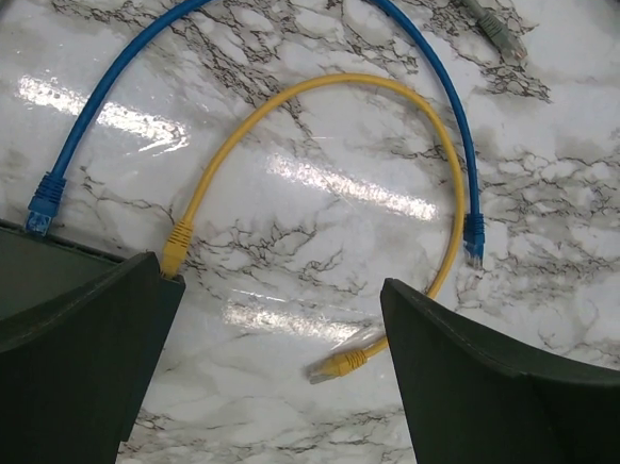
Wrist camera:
> After a 0.09 metres push forward along its pointing axis, is the end effector still shy of the yellow plug at (176,247)?
nope
> Is the yellow plug at (176,247) left or right of the robot hand? Answer in a sentence.
To center on the yellow plug at (176,247), the arm must translate left.
